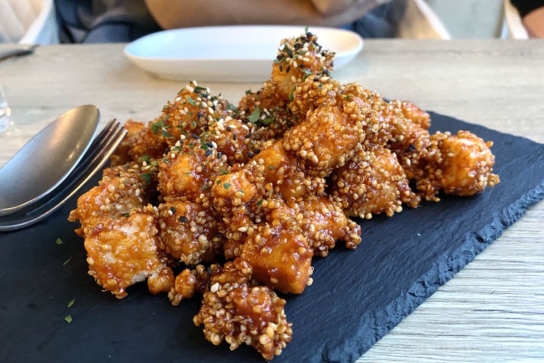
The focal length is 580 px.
The span of the glazed tofu piece @ x=279, y=258 from edge to edge is 2.6 centimeters.
At full length, the white ceramic dish measures close to 20.7 centimeters.
Comparing how far the glazed tofu piece @ x=279, y=258 and the white ceramic dish are from the camera, the nearer is the glazed tofu piece.
